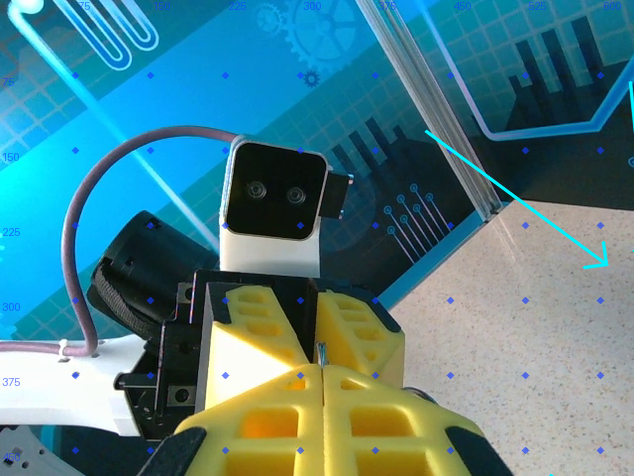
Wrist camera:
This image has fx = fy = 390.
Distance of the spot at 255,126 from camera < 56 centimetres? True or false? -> False
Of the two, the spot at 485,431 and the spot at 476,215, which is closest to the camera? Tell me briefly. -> Looks like the spot at 485,431.
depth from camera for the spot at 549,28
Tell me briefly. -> Estimated at 50.2 centimetres.
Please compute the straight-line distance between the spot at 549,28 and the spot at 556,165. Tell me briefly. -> About 22.8 centimetres apart.
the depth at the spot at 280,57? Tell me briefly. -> 69.1 centimetres from the camera.
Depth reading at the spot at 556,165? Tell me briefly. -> Estimated at 64.2 centimetres.
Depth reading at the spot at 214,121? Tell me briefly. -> The depth is 67.6 centimetres.
